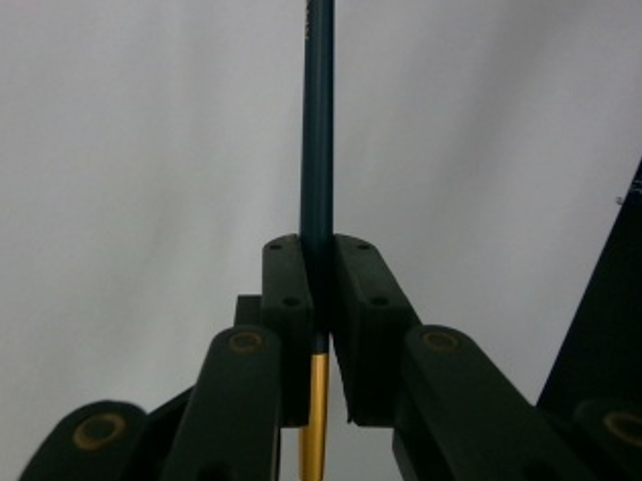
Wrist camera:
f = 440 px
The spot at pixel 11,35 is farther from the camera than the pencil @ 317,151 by 5.0 cm.
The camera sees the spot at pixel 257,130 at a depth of 15.7 cm.
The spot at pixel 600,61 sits 19.1 cm from the camera.
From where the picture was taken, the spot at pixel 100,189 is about 14.4 cm away.
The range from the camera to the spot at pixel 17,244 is 13.8 cm.
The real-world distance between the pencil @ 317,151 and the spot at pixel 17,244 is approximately 11.4 cm.
